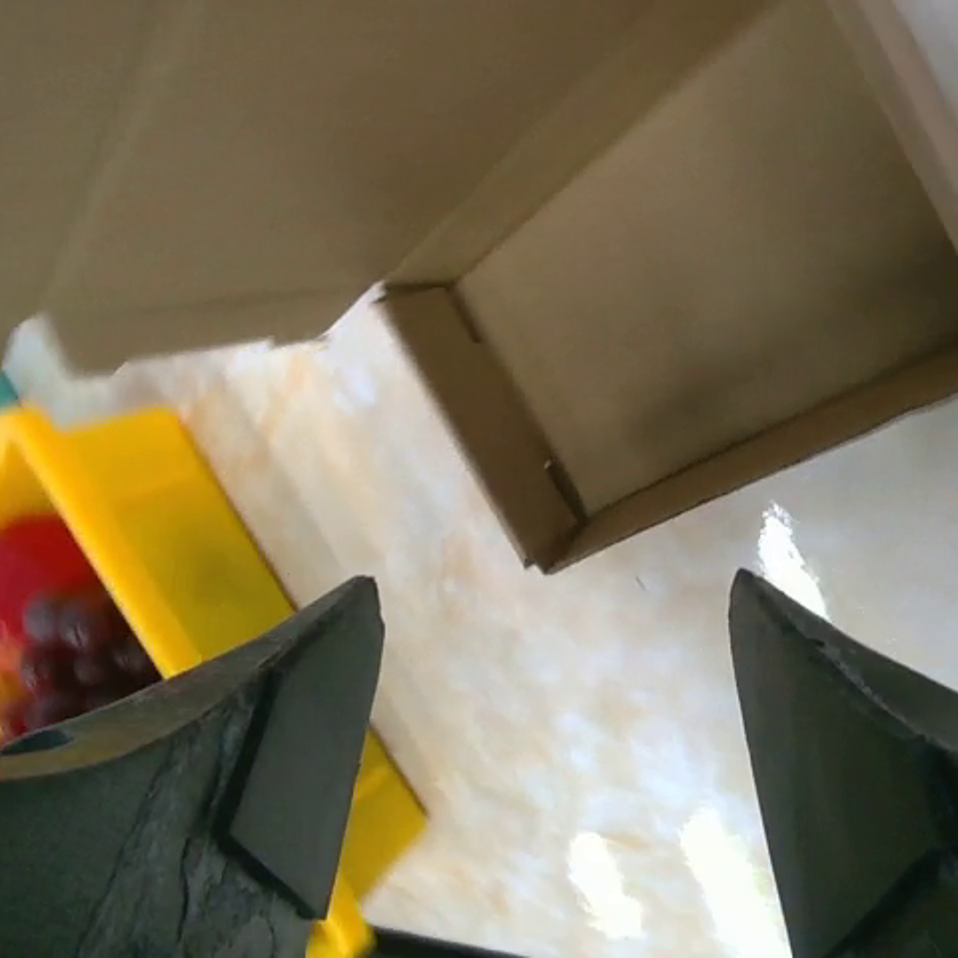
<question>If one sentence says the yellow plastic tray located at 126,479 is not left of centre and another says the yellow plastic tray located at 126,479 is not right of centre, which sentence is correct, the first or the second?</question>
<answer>the second</answer>
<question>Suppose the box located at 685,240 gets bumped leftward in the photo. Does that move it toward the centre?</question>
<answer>yes</answer>
